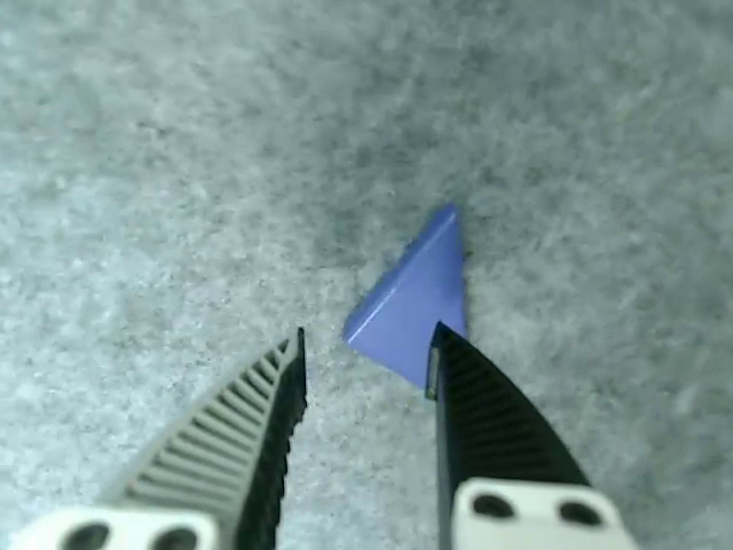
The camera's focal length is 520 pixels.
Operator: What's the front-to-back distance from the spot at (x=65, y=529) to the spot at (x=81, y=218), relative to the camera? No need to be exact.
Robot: roughly 0.06 m
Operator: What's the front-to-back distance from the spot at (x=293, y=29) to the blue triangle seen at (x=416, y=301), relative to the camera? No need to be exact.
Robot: roughly 0.03 m
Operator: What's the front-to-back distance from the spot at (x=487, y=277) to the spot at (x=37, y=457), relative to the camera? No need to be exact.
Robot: roughly 0.02 m
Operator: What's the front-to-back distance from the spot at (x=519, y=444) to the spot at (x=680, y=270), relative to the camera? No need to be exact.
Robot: roughly 0.06 m
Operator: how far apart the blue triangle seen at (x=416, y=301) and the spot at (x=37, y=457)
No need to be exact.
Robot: roughly 0.13 m
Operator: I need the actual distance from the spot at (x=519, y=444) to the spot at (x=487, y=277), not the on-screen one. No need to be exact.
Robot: roughly 0.06 m
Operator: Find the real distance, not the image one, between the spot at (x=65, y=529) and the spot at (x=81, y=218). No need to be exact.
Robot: roughly 0.08 m
